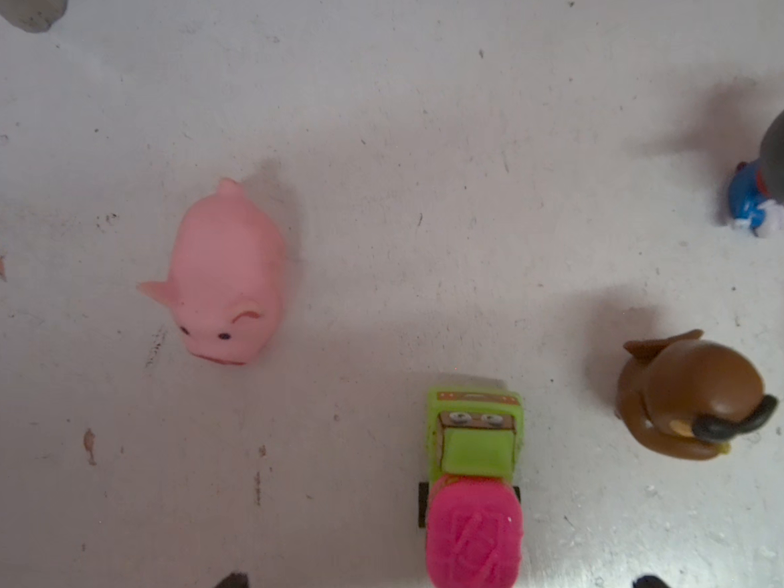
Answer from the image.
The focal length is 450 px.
the pink plastic pig width across:
0.04m
sensor-to-white tabletop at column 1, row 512 distance:
0.14m
the pink plastic pig camera distance:
0.13m
